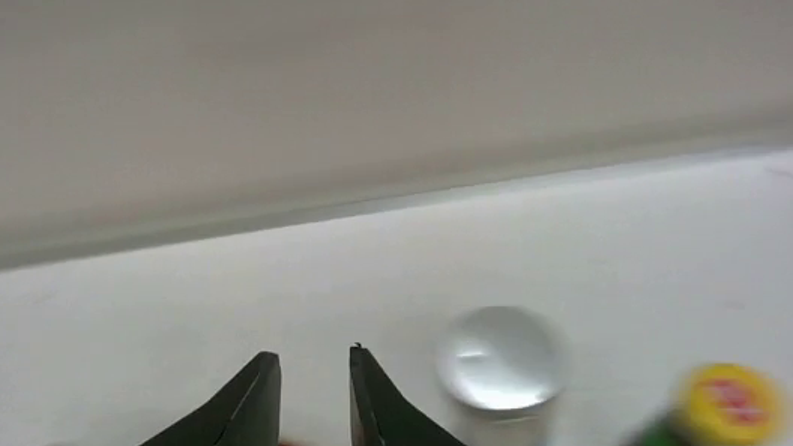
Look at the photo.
Q: What lateral offset separates the yellow cap at <729, 406> from the gripper's fingertips?
A: Right 0.153 m.
